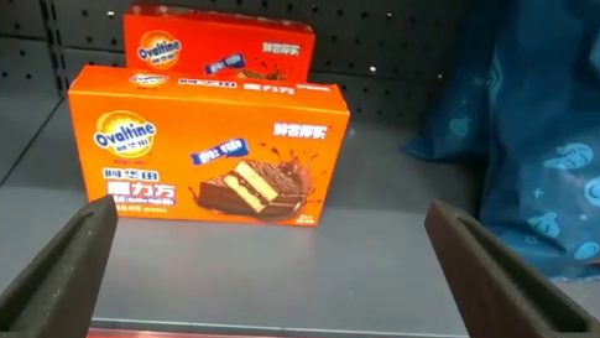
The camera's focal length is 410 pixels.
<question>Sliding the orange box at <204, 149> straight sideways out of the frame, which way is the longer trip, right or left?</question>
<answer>right</answer>
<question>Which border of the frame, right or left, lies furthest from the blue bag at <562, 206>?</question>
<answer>left</answer>
